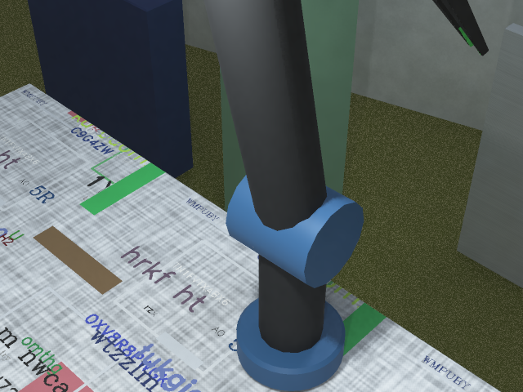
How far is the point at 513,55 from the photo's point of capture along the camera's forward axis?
6.180 ft

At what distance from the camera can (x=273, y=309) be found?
0.800m

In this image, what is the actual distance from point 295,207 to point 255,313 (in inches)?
8.43

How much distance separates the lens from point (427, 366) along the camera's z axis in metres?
0.863

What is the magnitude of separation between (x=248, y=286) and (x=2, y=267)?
0.952 feet

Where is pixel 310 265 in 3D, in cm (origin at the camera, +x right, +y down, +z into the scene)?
(4.2, 6.1, 71.7)

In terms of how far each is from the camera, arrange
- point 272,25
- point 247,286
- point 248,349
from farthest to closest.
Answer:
point 247,286, point 248,349, point 272,25

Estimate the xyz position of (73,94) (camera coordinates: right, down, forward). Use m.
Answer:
(-0.608, -0.328, 2.669)

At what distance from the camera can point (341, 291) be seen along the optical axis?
0.944 meters

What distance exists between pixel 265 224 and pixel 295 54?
7.60 inches

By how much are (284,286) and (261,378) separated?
0.121 metres

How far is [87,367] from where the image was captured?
86.2 cm

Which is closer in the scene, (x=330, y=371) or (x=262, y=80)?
(x=262, y=80)

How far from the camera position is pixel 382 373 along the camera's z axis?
85.6 cm

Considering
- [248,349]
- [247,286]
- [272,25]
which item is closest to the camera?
[272,25]

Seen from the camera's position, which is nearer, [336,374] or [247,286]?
[336,374]

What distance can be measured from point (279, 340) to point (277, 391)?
57mm

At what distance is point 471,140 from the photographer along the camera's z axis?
272.2cm

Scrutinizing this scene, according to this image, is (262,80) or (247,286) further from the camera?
(247,286)

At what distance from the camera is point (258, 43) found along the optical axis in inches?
21.97

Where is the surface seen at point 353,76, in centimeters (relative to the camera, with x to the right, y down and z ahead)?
(32.1, -41.9, 289.1)

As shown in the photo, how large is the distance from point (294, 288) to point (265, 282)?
0.099 ft

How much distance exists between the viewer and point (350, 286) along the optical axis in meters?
2.221
